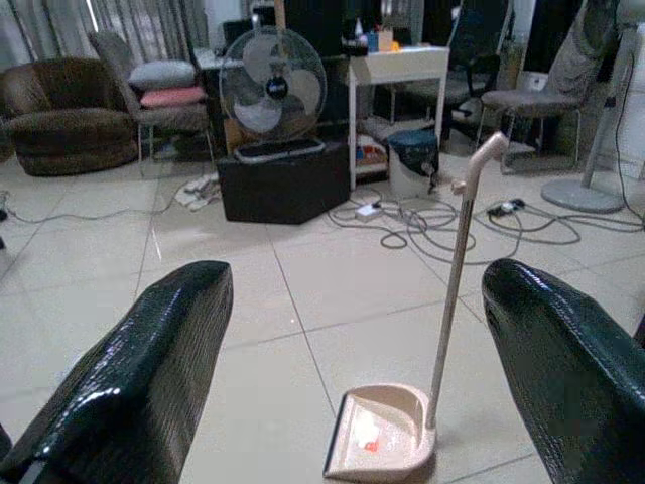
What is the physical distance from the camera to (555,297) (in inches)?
3.06

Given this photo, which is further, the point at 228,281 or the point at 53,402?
the point at 228,281

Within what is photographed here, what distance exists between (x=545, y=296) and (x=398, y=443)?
2.939 ft

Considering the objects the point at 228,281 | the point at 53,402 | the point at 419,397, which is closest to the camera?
the point at 53,402

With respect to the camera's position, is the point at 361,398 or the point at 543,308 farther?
the point at 361,398

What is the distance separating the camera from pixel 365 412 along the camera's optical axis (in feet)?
3.05

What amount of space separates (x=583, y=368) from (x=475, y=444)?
37.25 inches

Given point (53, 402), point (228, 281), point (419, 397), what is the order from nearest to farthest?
point (53, 402), point (228, 281), point (419, 397)

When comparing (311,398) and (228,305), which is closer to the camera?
(228,305)

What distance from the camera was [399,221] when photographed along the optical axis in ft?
5.80

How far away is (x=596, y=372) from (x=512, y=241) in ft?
5.55

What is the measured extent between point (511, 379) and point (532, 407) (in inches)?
0.45

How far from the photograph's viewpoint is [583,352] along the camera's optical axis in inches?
2.56

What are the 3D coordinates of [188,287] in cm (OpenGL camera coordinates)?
(-2.6, -0.9, -7.9)

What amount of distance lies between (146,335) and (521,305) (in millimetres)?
71

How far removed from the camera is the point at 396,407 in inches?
36.37

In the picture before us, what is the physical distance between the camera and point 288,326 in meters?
1.22

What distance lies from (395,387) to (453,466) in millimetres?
187

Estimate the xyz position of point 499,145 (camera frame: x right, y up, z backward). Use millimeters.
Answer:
(245, 134, -580)

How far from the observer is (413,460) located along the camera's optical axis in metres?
0.82

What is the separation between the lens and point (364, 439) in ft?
2.88

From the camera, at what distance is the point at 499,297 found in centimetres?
9.6

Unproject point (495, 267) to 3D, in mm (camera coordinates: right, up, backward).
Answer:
(42, -7, -101)
